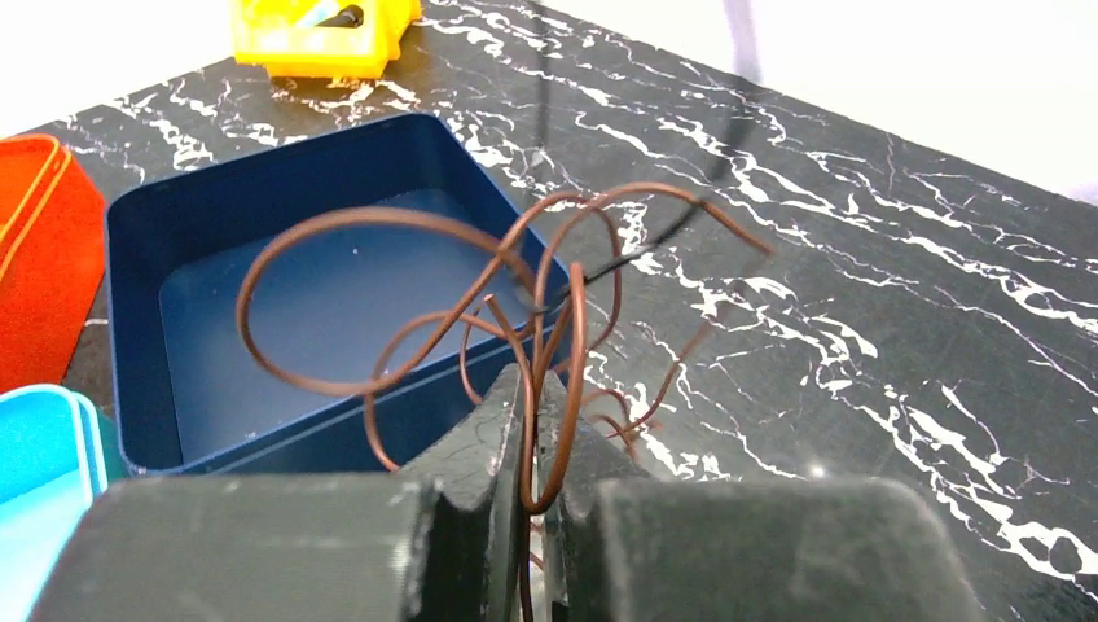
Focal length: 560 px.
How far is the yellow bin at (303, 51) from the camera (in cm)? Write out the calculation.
True size ≈ 13.2 cm
Edge pixels: (233, 39), (399, 39)
Apparent size = 399 − 233 = 166 px
Depth = focal length × true size / apparent size = 560 × 13.2 / 166 = 44.5 cm
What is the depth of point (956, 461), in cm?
25.1
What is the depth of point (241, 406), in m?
0.267
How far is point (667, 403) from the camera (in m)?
0.271
